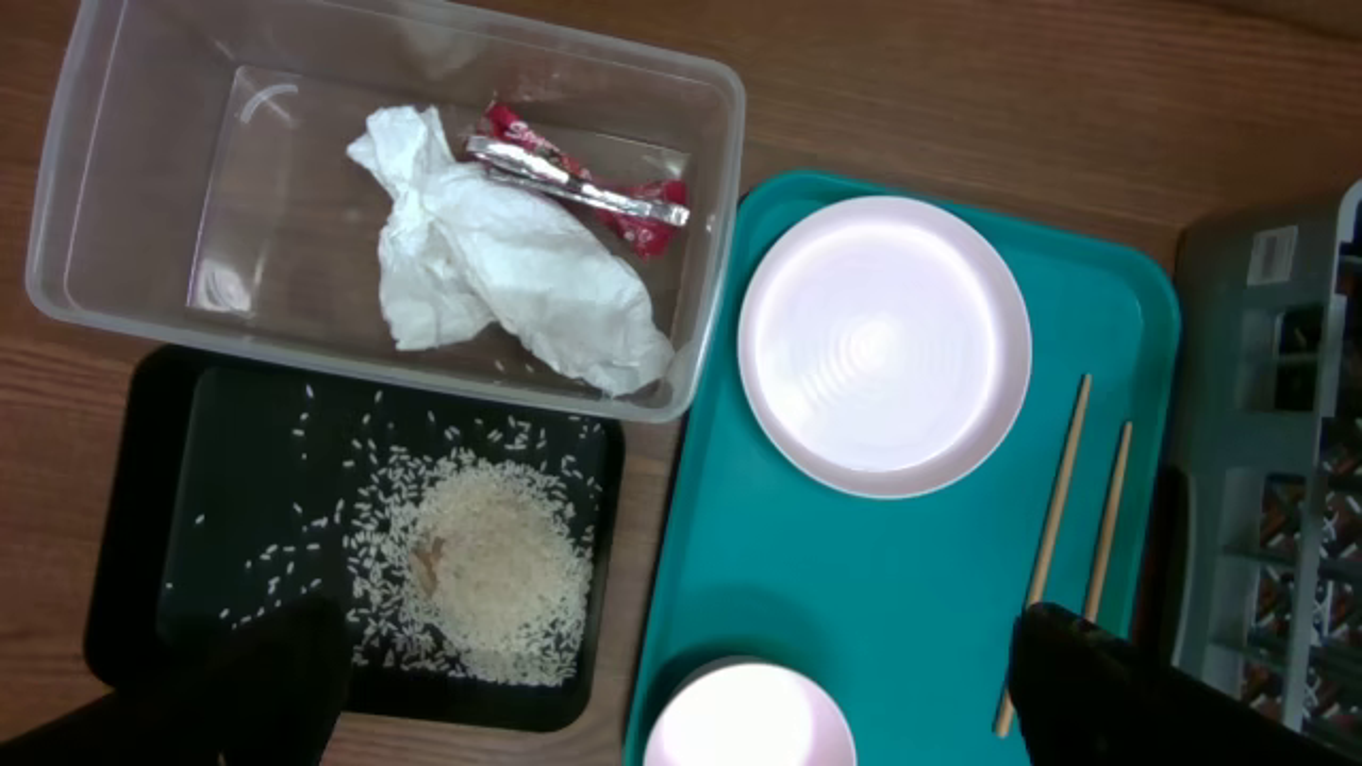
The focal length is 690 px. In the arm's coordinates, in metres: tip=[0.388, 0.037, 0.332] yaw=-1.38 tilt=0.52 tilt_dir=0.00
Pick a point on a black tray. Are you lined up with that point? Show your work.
Black tray: pixel (228, 401)
Where the gripper would land: (625, 469)
Error right in the picture ≈ -0.237 m
Error up in the picture ≈ 0.039 m
Picture right, in the arm's axes = (cos(yaw), sin(yaw)) = (cos(-1.38), sin(-1.38)) = (0.190, -0.982)
Picture up, in the arm's axes = (-sin(yaw), cos(yaw)) = (0.982, 0.190)
Move = error right · picture right + error up · picture up = -0.237 · (0.190, -0.982) + 0.039 · (0.982, 0.190) = (-0.007, 0.240) m
New position = tip + move = (0.388, 0.037) + (-0.007, 0.240) = (0.381, 0.277) m
Length of the move = √((-0.007)² + 0.240²) = 0.240 m
Lined up (within 0.02 m)? 0.240 ≥ 0.02, so no
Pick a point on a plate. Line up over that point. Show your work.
Plate: pixel (882, 326)
Where the gripper would land: (625, 469)
Error right in the picture ≈ 0.162 m
Error up in the picture ≈ 0.092 m
Picture right, in the arm's axes = (cos(yaw), sin(yaw)) = (cos(-1.38), sin(-1.38)) = (0.190, -0.982)
Picture up, in the arm's axes = (-sin(yaw), cos(yaw)) = (0.982, 0.190)
Move = error right · picture right + error up · picture up = 0.162 · (0.190, -0.982) + 0.092 · (0.982, 0.190) = (0.121, -0.142) m
New position = tip + move = (0.388, 0.037) + (0.121, -0.142) = (0.509, -0.105) m
Length of the move = √(0.121² + (-0.142)²) = 0.187 m
Lined up before moving (within 0.02 m)? 0.187 ≥ 0.02, so no
